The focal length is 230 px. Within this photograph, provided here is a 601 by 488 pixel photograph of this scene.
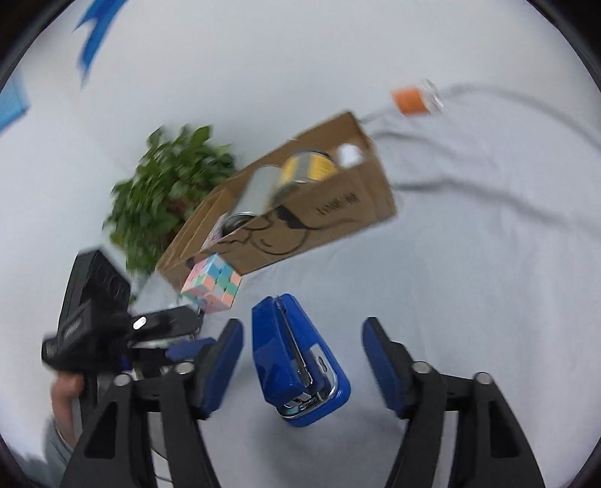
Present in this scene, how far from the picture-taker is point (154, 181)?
1.849ft

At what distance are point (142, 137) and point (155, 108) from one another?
147 mm

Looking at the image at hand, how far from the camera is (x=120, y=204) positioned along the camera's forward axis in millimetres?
639

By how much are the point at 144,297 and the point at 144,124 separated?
25.99 inches

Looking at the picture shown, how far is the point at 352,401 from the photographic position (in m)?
0.126

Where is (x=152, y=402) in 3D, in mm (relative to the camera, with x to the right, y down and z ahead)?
(-54, 52, 56)

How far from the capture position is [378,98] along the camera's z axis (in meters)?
0.546

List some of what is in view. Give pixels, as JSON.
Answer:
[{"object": "small orange-capped container", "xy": [413, 100]}, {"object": "potted plant", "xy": [169, 191]}]

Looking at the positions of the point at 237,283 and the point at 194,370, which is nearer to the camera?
the point at 194,370

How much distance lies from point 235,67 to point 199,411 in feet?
2.590

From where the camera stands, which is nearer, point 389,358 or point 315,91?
point 389,358

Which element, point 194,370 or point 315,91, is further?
point 315,91

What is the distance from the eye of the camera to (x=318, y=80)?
0.528 meters

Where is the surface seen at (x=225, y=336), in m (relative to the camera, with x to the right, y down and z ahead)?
(-0.034, 0.035, 0.094)

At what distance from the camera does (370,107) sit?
572 millimetres

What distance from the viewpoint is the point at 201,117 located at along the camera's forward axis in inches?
24.50

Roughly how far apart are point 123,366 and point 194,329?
8.1cm

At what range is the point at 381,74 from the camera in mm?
483
